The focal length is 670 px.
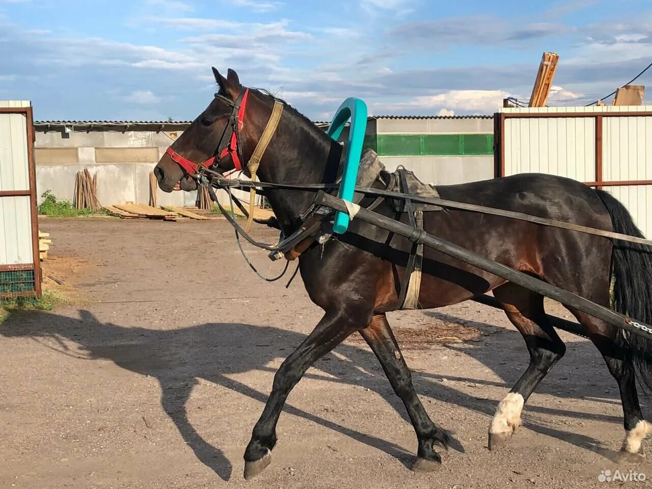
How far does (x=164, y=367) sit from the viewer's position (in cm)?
667

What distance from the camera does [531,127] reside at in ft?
31.2

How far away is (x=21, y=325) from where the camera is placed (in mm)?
8492

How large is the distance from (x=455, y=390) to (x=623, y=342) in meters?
1.78

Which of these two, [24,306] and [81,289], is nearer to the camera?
[24,306]

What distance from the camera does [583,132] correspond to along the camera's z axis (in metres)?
9.71

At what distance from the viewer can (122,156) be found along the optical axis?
28.2 meters

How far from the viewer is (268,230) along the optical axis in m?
21.6

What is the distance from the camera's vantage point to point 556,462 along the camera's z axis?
429 cm

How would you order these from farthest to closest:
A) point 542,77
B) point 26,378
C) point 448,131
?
point 448,131, point 542,77, point 26,378

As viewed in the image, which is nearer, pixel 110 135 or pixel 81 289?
pixel 81 289

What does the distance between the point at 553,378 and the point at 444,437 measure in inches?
80.4

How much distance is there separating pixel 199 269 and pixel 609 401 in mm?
9487

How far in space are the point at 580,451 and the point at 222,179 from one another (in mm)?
2970

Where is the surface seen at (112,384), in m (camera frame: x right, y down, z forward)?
(-1.94, 1.27, 6.08)

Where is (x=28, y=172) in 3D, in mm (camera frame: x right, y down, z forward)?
(-4256, -1025, 9570)

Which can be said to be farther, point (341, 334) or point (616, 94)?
point (616, 94)

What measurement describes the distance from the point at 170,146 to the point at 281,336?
13.1ft

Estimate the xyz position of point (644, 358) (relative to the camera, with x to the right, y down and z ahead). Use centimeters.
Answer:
(213, 76, 447)

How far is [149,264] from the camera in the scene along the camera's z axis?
1425 centimetres

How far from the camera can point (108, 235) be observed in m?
19.8

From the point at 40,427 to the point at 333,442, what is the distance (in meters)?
2.21

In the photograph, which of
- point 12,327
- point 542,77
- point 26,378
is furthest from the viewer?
point 542,77
